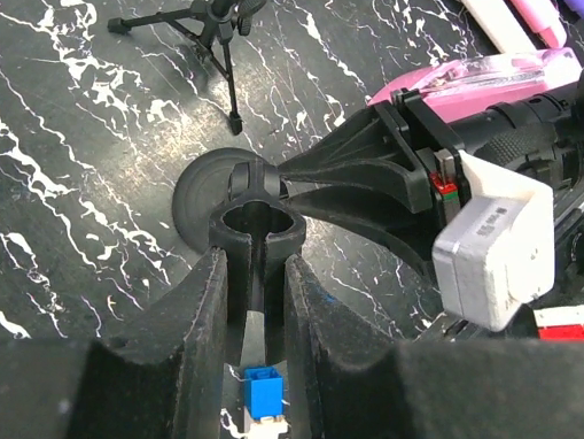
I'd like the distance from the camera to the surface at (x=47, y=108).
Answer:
40.6 cm.
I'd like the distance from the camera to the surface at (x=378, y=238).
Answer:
27.9 cm.
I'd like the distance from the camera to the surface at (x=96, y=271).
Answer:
42.6 cm.
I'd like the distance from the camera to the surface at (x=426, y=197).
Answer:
21.8 cm.
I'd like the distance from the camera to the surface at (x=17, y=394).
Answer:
3.1 cm.
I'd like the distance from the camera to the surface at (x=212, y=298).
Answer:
9.9 cm.
